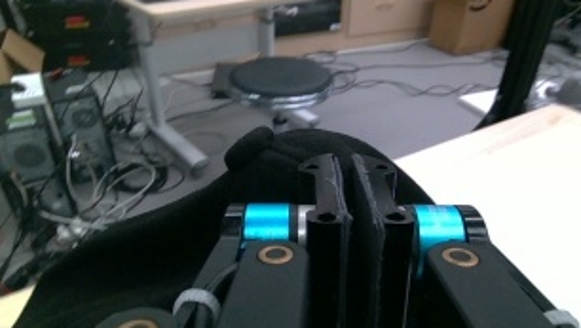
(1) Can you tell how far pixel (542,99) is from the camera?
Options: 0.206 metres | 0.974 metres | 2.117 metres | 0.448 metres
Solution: 2.117 metres
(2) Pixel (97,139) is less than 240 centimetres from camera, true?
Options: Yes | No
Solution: Yes
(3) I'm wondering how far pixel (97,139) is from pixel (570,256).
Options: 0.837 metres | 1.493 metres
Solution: 1.493 metres
